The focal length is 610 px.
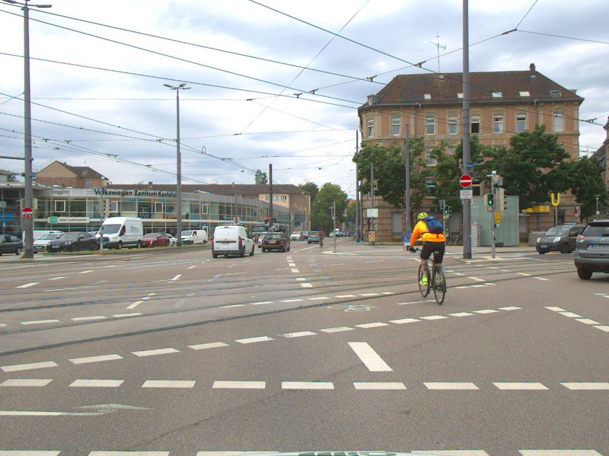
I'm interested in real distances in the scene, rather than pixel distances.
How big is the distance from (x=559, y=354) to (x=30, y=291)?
41.0 feet

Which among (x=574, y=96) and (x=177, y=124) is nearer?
(x=177, y=124)

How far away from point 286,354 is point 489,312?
16.5 ft

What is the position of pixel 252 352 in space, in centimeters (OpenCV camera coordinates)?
(-61, 140, 727)

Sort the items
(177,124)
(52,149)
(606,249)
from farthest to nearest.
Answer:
(177,124)
(52,149)
(606,249)

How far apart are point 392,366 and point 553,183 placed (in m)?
59.7

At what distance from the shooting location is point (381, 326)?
9.15 m

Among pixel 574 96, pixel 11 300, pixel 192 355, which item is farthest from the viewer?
pixel 574 96

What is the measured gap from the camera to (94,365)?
657cm

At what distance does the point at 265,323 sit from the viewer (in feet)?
30.4

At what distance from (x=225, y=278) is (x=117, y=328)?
955cm

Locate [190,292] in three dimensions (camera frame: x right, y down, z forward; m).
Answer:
(-2.62, 1.42, 14.21)

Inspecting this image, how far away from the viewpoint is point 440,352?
7.46 m

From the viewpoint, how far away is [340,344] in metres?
7.83

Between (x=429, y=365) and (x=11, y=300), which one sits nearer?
(x=429, y=365)

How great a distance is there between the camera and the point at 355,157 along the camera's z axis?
65.0 meters

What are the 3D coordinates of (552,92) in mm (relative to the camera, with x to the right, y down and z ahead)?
(28535, -14908, 70160)

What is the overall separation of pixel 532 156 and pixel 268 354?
58034 mm

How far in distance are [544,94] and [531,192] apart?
13.2 metres

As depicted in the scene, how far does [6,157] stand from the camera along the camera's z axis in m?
34.3

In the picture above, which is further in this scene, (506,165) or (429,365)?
(506,165)

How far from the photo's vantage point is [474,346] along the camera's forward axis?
25.6 feet

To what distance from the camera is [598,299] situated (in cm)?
1271
